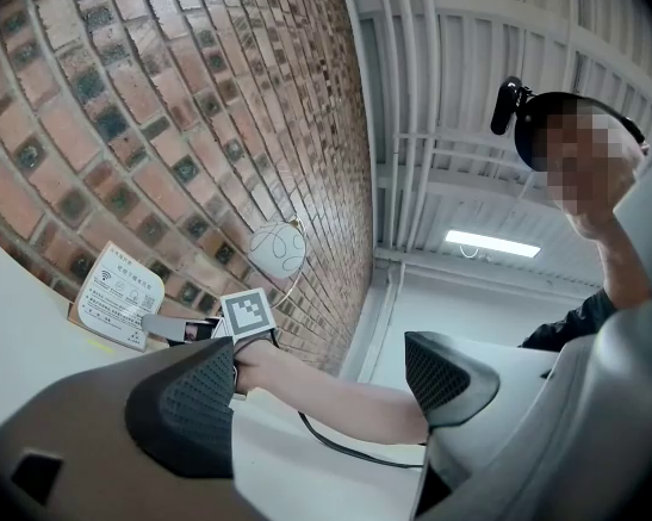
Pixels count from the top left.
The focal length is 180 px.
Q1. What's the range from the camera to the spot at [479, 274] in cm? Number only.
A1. 237

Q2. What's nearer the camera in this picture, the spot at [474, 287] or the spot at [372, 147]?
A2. spot at [372, 147]

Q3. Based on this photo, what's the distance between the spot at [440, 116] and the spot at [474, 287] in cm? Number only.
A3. 277

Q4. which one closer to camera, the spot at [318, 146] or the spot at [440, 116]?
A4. spot at [318, 146]

